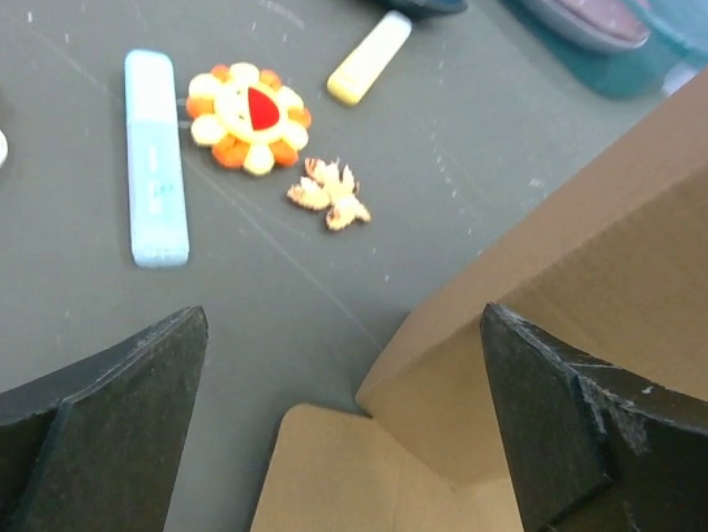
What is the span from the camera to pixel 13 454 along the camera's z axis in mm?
64

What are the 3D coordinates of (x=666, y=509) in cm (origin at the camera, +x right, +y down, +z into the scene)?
(4.0, 3.1, 6.6)

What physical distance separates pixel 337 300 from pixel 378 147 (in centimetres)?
11.7

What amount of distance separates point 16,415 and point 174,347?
0.169 ft

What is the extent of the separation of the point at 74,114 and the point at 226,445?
171 mm

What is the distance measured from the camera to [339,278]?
0.26m

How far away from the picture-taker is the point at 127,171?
23.5cm

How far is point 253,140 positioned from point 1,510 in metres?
0.22

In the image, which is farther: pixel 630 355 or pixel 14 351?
pixel 14 351

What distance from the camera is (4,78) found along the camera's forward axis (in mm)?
231

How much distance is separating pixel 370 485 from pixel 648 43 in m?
0.45

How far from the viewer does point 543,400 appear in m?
0.10

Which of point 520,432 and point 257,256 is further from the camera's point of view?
point 257,256

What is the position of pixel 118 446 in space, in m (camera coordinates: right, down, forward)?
(-0.044, 0.033, 0.093)

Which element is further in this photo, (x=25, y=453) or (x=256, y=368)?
(x=256, y=368)

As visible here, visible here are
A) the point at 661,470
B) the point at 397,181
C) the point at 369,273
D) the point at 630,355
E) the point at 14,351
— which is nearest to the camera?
the point at 661,470

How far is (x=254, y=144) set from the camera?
0.848ft

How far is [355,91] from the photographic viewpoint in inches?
12.61

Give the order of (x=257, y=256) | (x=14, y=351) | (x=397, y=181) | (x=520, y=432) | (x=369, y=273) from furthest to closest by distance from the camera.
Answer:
(x=397, y=181)
(x=369, y=273)
(x=257, y=256)
(x=14, y=351)
(x=520, y=432)

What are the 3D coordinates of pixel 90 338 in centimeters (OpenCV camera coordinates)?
(-10.1, 2.8, 19.3)

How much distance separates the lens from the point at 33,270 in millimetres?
196

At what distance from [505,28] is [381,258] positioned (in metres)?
0.34

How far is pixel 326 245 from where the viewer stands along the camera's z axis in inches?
10.39
